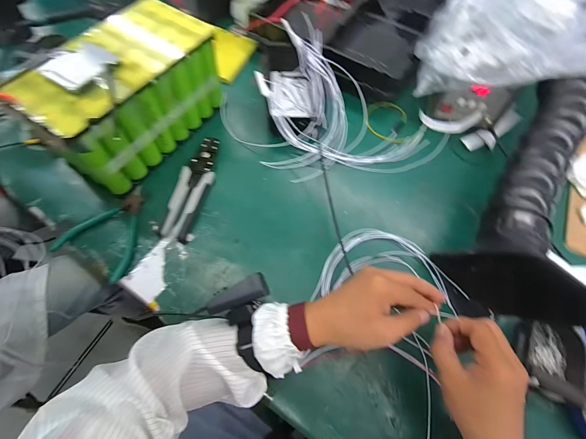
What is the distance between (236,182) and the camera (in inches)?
18.70

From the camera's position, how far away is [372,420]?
0.35m

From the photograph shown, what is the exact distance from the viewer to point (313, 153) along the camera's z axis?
50.2cm

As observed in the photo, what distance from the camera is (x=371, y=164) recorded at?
52.1 cm

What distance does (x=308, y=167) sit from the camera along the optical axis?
505 mm

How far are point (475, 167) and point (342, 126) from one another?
0.27m

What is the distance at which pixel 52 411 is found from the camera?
267mm

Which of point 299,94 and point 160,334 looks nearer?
point 160,334

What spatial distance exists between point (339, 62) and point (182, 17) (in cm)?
27.7

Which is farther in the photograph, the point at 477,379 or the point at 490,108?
the point at 490,108

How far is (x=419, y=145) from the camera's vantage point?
1.771 ft

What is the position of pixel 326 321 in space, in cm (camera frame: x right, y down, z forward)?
(3.6, 10.8, 30.1)

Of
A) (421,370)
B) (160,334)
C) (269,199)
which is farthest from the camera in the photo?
(269,199)

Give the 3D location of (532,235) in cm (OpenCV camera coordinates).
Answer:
(28.8, 1.9, 34.1)

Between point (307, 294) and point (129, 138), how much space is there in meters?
0.34

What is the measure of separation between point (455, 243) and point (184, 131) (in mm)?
499

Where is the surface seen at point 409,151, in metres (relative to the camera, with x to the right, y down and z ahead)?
(0.216, -0.127, 0.530)

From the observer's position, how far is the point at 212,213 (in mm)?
451

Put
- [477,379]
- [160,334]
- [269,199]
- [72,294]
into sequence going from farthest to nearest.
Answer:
[72,294], [269,199], [160,334], [477,379]

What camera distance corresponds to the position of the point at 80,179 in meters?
0.46

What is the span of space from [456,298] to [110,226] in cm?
52.7

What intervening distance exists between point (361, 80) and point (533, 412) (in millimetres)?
578
